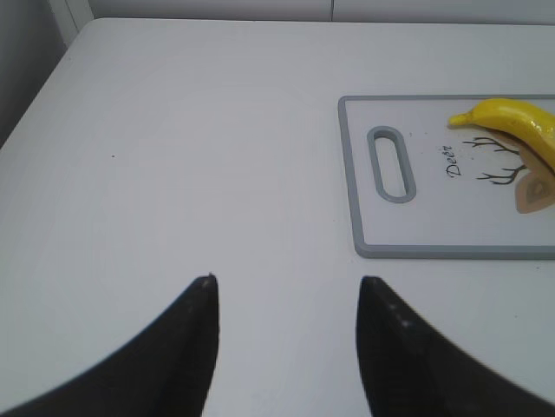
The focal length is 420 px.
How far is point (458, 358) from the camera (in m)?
0.079
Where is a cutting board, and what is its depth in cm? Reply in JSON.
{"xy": [432, 186], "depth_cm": 43.3}
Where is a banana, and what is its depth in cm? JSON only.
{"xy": [517, 117], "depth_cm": 45.6}
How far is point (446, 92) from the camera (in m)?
0.536
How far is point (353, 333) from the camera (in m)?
0.343
